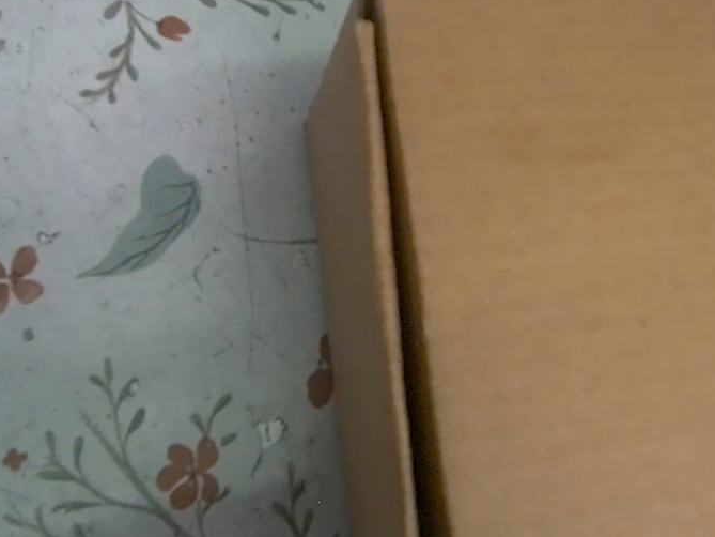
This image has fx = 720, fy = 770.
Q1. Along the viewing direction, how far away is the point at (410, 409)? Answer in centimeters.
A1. 10.4

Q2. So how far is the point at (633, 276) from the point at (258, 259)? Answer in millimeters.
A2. 76

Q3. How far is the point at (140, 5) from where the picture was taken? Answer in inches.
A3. 6.0

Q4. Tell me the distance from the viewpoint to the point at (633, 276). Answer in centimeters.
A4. 10.9

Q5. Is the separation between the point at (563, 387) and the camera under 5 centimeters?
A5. No.

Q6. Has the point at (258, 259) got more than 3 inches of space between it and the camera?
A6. Yes.

